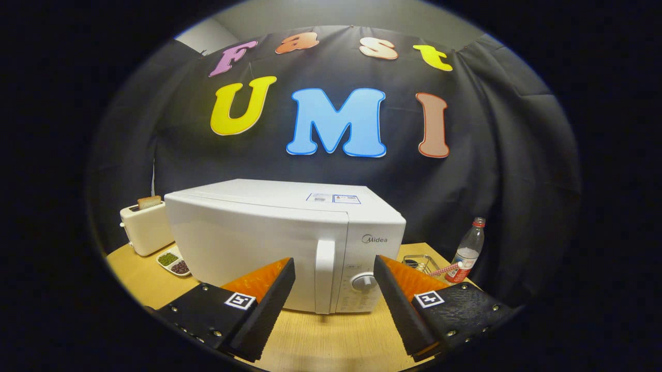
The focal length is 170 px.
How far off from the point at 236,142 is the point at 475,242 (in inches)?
31.41

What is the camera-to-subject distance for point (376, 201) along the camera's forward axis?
255mm

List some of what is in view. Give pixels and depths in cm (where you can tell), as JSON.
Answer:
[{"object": "clear plastic bottle", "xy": [468, 251]}, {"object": "small white dish", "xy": [175, 262]}, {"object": "round dial", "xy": [363, 282], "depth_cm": 18.8}, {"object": "cream toaster", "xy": [146, 227]}, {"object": "wire rack", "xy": [420, 262]}]

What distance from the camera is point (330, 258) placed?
0.533 ft

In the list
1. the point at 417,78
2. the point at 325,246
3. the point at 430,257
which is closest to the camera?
the point at 325,246

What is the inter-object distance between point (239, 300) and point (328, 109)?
60.4cm

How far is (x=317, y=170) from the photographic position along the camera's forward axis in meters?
0.550

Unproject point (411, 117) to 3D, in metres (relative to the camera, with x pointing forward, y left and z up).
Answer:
(0.502, -0.269, 0.308)

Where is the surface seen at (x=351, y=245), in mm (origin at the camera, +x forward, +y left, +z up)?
(177, -18, -66)

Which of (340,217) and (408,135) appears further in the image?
(408,135)

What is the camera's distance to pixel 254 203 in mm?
186

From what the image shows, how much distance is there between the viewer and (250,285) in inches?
3.46

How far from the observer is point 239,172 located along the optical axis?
0.556 metres

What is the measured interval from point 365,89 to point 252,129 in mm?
449

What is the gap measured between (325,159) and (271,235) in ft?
1.354

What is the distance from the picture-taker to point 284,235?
0.569ft

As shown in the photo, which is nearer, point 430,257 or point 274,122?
point 430,257

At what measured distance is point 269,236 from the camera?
6.85 inches
